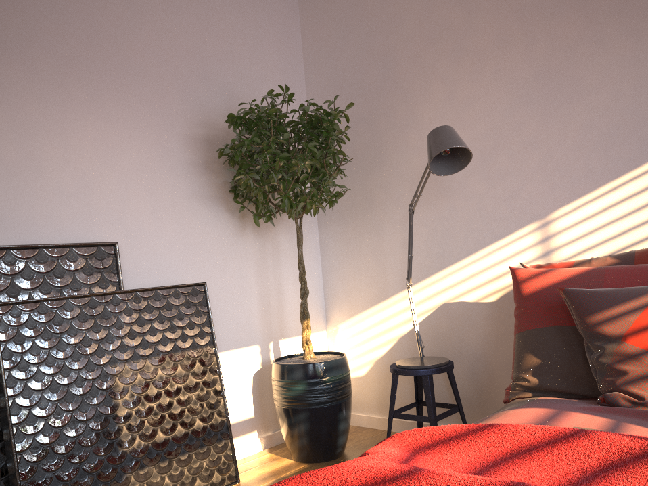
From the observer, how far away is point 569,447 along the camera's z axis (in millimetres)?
1259

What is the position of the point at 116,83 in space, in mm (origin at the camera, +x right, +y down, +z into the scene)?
(-1020, -781, 2988)

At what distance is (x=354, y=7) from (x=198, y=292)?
1.99m

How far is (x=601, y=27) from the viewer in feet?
9.11

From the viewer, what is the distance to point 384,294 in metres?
3.63

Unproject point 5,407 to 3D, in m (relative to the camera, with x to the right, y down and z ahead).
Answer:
(-1.22, 0.63, 2.26)

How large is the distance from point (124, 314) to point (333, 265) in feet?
5.08

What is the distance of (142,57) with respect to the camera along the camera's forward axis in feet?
10.2

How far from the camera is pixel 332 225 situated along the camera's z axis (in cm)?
389

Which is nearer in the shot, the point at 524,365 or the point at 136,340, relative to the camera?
the point at 524,365

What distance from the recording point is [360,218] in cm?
373

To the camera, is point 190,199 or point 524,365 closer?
point 524,365

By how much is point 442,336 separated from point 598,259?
3.42ft

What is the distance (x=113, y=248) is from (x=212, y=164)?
2.71 ft

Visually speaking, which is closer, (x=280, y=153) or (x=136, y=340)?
(x=136, y=340)

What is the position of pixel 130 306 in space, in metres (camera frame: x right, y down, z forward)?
(-0.89, 0.29, 2.74)

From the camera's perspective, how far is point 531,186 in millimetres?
3007

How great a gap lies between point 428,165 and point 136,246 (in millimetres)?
1473

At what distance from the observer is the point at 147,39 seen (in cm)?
315

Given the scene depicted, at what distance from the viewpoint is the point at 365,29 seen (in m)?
3.67

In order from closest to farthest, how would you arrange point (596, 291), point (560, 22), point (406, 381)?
point (596, 291) → point (560, 22) → point (406, 381)

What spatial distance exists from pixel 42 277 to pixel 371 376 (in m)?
2.02

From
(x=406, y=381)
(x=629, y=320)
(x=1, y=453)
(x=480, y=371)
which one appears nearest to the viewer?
(x=629, y=320)
